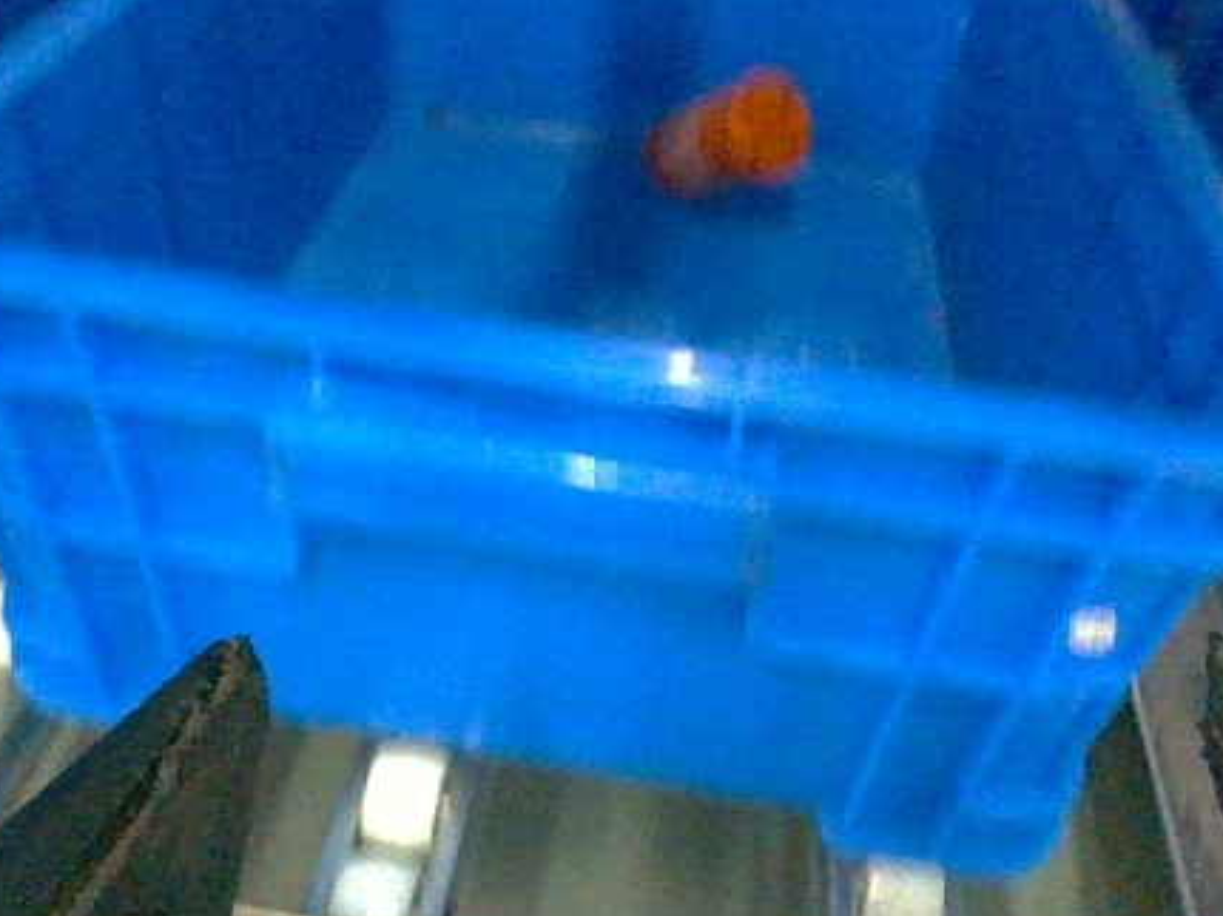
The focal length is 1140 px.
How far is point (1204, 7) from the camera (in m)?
0.627
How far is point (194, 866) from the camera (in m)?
0.084
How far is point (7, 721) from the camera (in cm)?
35.9
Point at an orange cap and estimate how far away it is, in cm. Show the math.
Location: (735, 135)
Opposite edges: (660, 185), (807, 105)
Apparent size = √((807 − 660)² + (185 − 105)²) = 167 px
Actual size ≈ 8.5 cm
Depth = focal length × actual size / apparent size = 1140 × 8.5 / 167 = 58.0 cm
